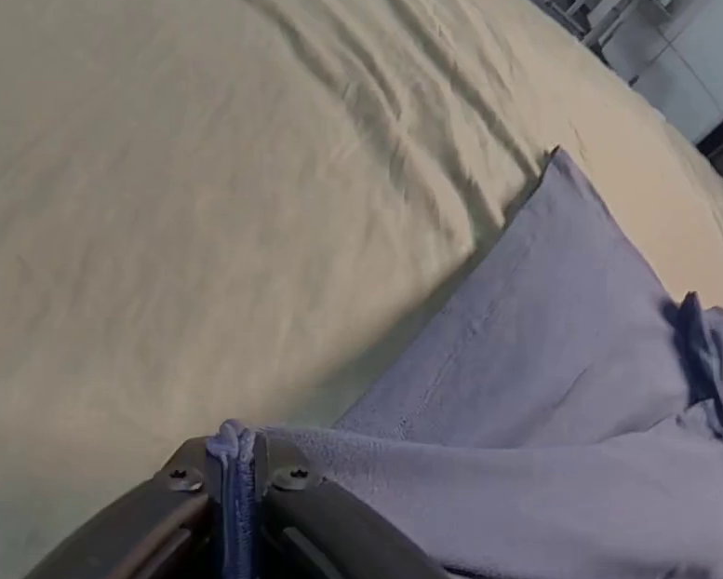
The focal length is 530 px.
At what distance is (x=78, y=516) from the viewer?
0.403 feet

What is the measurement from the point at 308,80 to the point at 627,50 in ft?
14.021

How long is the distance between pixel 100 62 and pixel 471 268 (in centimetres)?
21.3

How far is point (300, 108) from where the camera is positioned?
267 millimetres

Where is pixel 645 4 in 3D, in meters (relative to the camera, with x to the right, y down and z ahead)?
(2.423, -2.125, 3.541)

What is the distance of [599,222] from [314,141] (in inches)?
10.86

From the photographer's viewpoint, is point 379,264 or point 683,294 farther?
point 683,294

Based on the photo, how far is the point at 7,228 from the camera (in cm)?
14.5

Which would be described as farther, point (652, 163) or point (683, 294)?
point (652, 163)

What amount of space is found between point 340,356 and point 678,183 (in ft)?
2.694

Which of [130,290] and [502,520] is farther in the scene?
[502,520]

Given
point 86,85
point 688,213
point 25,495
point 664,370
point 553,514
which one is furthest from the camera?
point 688,213

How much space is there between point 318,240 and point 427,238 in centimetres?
7.0

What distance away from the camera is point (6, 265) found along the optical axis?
0.458ft

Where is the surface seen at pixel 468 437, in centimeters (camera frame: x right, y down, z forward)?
(4.6, 6.2, 21.8)

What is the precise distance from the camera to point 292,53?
293mm

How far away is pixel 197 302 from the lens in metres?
0.177

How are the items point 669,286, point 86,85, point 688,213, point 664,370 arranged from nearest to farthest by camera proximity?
point 86,85 < point 664,370 < point 669,286 < point 688,213

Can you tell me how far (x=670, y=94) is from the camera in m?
2.957

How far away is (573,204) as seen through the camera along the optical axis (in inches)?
15.77

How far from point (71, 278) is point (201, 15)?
19.1 cm

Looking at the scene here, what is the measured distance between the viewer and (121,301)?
16.0 centimetres

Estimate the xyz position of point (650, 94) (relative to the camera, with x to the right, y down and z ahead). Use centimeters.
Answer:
(202.1, -120.1, 314.8)
